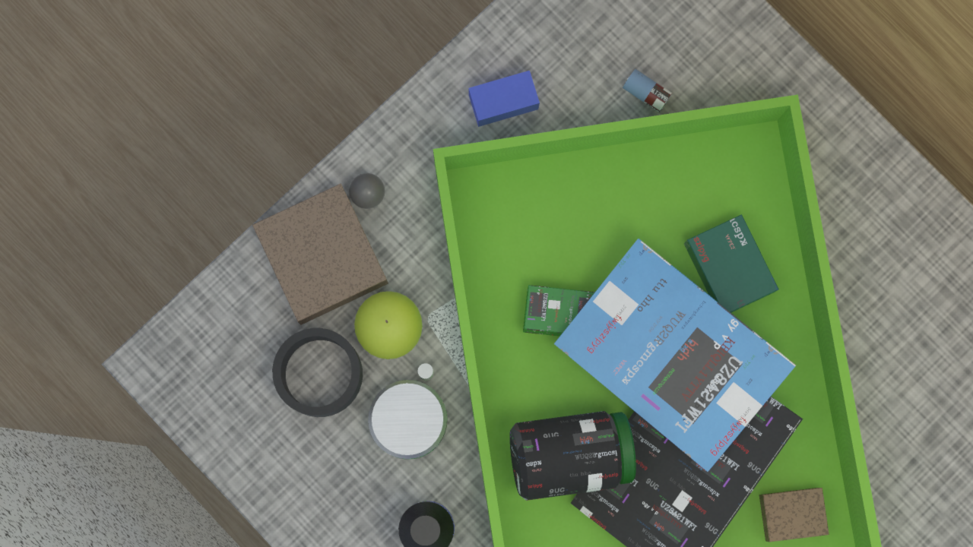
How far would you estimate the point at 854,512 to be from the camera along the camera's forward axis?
1723 mm

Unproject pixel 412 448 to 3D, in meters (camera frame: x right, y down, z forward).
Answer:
(-0.080, 0.188, 1.717)

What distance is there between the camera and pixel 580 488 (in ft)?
5.417

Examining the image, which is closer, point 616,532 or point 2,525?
point 2,525

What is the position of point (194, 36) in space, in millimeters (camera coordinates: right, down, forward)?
(-464, -378, 2545)

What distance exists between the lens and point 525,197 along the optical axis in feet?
5.865

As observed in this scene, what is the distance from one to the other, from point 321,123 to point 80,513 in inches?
39.19

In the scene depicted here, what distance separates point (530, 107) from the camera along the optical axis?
5.846ft

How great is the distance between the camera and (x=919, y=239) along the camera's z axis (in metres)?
1.790

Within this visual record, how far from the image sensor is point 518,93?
1.775 metres

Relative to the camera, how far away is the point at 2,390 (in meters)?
2.466

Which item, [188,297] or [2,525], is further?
[188,297]

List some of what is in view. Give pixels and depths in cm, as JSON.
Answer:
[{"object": "battery", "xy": [647, 90], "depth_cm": 178.3}]

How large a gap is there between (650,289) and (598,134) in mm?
179

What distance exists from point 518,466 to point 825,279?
1.266 feet

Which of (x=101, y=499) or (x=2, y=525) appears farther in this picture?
(x=101, y=499)

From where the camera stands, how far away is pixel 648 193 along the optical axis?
1790mm

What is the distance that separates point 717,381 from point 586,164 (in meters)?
0.295
